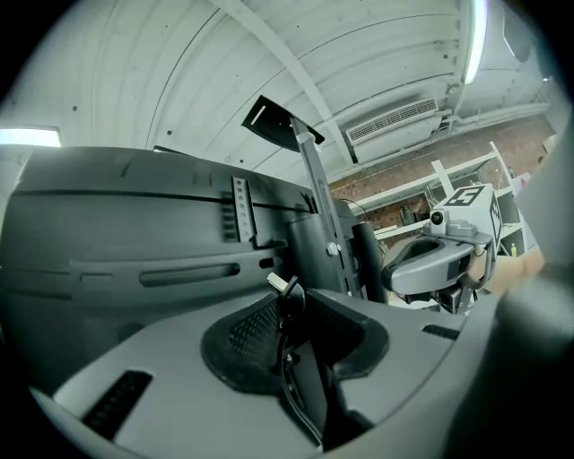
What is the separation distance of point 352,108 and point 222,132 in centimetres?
140.5

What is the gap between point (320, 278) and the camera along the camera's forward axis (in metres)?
0.125

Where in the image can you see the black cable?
(289, 314)

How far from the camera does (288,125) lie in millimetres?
340

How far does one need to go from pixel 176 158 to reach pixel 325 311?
0.338m

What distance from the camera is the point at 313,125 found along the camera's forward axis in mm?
1413

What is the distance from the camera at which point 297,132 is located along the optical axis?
0.936 feet

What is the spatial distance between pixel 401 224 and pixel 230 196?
2.211m

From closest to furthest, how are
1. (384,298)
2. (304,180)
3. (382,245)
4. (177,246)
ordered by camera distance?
(177,246), (384,298), (382,245), (304,180)

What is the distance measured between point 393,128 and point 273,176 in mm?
1947

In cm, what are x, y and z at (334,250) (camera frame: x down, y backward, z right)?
(2.3, -13.2, 4.5)

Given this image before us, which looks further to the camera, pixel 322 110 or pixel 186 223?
pixel 322 110

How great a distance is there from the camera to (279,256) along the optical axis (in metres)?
0.151

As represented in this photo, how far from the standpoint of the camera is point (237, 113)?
107.5 centimetres

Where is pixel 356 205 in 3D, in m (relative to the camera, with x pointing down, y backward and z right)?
(-0.259, -1.481, 0.778)

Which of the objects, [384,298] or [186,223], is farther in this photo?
[384,298]

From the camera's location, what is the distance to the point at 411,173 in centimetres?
156.4

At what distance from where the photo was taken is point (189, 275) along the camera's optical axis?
0.094 meters
